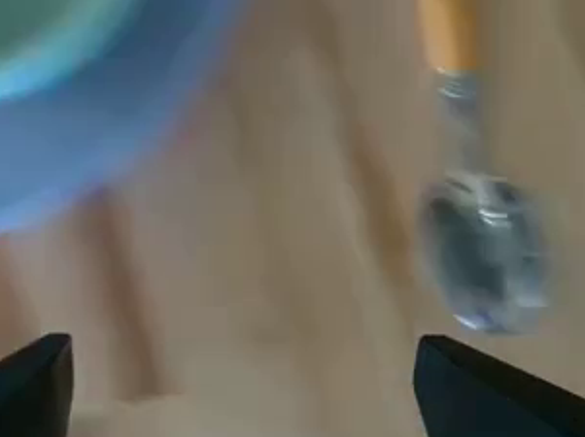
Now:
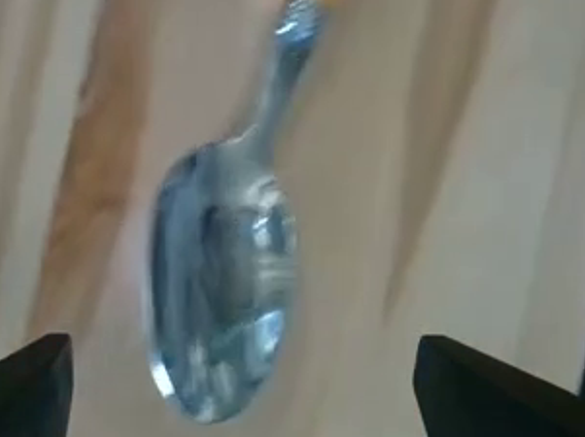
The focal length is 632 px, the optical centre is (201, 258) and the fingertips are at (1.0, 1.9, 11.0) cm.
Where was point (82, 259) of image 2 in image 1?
[403, 276]
